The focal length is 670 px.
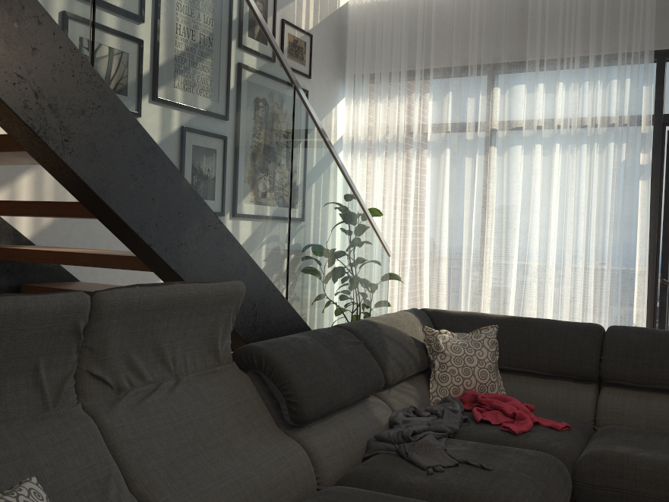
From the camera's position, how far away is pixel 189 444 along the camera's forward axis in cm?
184

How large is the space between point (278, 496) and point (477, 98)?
388 cm

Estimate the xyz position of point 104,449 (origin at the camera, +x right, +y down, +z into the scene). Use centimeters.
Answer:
(-55, 48, 163)

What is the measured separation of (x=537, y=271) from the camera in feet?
15.9

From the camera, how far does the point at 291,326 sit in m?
2.78

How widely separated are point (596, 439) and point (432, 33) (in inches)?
136

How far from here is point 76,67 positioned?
70.1 inches

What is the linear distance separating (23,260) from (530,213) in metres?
3.41

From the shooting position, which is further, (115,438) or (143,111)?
(143,111)

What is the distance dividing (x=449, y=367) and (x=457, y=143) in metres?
2.49

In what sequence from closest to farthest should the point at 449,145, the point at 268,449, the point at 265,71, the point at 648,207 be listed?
the point at 268,449, the point at 265,71, the point at 648,207, the point at 449,145

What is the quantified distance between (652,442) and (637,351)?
57cm

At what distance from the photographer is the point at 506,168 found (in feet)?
16.2

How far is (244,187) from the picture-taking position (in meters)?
2.52

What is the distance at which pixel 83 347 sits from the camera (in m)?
1.71

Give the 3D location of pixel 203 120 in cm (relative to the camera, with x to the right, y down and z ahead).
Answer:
(-45, -44, 230)

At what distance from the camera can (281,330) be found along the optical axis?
271cm

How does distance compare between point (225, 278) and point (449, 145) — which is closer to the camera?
point (225, 278)

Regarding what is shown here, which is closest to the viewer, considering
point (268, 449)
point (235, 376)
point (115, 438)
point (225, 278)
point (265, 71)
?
point (115, 438)

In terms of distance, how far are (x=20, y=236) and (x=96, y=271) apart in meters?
0.47

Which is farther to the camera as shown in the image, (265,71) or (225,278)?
(265,71)

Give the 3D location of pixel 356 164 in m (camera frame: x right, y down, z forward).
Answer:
(0.18, -0.70, 5.43)

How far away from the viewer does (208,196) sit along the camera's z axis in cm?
234
